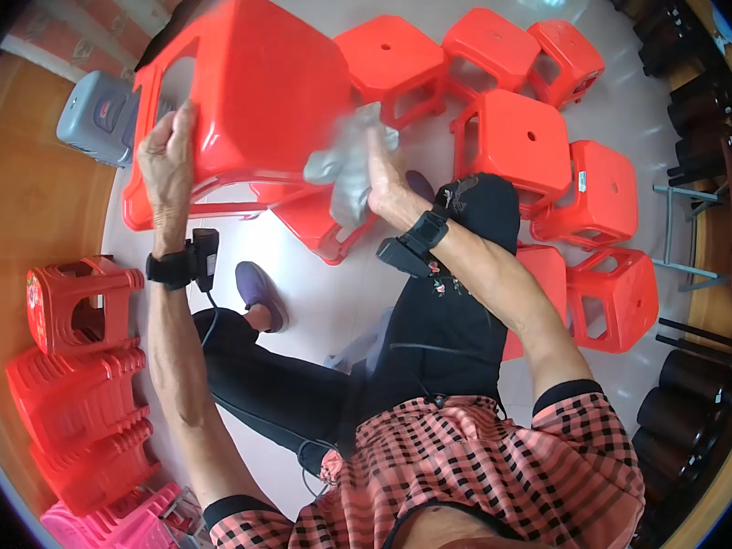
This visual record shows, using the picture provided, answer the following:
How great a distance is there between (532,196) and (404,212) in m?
0.606

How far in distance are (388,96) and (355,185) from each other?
1.351 feet

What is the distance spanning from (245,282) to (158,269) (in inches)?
25.17

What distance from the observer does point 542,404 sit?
21.7 cm

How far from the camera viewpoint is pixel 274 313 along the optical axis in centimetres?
80.0

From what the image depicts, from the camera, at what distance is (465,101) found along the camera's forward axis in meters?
0.757

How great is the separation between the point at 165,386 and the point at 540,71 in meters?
1.451

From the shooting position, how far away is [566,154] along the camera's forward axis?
1.772ft

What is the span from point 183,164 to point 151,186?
3.9cm

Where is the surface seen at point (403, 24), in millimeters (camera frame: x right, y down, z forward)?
(101, -697, 545)

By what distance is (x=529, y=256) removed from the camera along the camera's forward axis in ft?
1.791

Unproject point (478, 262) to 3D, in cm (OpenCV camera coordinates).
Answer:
(13.4, -1.4, 31.4)

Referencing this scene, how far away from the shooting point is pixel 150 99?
24.7 cm

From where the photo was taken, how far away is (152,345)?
0.219 metres

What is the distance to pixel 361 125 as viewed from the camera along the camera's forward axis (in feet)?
1.082

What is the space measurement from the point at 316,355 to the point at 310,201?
20.05 inches

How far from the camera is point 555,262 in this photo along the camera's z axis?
1.737 ft

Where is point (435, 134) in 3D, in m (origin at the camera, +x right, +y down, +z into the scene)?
(0.236, -0.471, 0.844)
